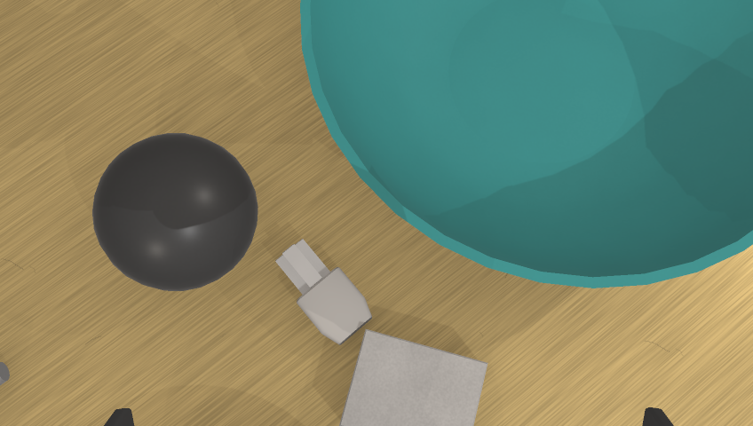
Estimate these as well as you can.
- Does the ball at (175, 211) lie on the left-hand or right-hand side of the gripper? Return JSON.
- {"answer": "left"}
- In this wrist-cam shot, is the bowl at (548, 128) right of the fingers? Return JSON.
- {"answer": true}
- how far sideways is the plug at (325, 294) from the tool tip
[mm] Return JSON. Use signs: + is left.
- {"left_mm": 19}
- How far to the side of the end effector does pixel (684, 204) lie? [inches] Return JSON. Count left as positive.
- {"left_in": -3.7}
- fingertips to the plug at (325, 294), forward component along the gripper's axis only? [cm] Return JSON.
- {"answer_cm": 9.3}
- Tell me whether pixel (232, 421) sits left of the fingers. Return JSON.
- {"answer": true}
